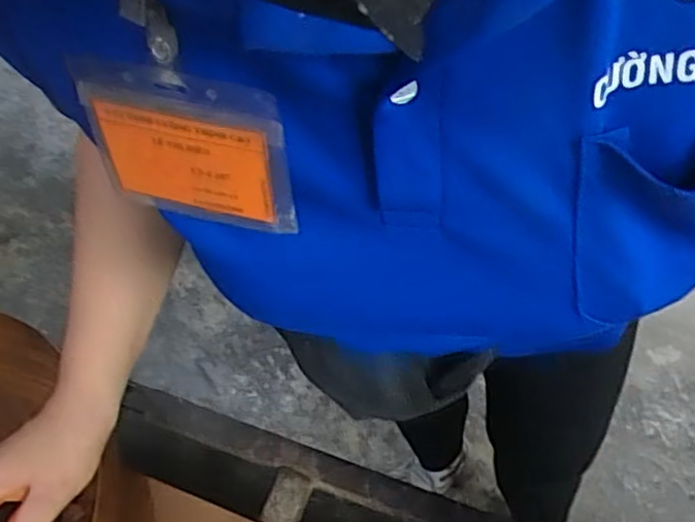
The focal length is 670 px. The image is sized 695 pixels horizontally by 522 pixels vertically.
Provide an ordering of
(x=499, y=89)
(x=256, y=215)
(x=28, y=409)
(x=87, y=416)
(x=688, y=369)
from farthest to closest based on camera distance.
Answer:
1. (x=688, y=369)
2. (x=28, y=409)
3. (x=87, y=416)
4. (x=256, y=215)
5. (x=499, y=89)

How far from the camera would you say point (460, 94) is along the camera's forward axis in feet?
0.822

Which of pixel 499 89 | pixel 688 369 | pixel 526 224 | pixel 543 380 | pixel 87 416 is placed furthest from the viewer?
pixel 688 369

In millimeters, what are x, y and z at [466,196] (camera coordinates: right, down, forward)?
(51, -27, 282)

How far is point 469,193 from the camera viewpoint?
0.922ft

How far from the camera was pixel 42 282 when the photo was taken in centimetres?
167.6

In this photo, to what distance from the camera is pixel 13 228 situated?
1.742 m

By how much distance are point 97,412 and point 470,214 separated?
0.322m

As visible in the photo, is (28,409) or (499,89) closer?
(499,89)

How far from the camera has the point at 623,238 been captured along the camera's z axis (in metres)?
0.282

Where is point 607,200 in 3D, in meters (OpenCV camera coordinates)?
(0.105, -0.024, 0.269)

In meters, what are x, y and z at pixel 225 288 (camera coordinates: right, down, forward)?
(-0.071, 0.016, 0.387)

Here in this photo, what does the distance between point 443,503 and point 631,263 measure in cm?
40.3

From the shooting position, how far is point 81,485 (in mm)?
464

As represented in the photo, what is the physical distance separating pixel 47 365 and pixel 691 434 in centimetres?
124.6

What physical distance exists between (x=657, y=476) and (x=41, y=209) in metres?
1.609

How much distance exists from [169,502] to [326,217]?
0.425m

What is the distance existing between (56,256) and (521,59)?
168.6 centimetres

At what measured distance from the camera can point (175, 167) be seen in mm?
312

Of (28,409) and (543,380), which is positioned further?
(543,380)

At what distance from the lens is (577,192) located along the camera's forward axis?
0.269 metres

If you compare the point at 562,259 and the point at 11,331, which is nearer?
the point at 562,259

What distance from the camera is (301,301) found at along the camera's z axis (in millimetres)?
371
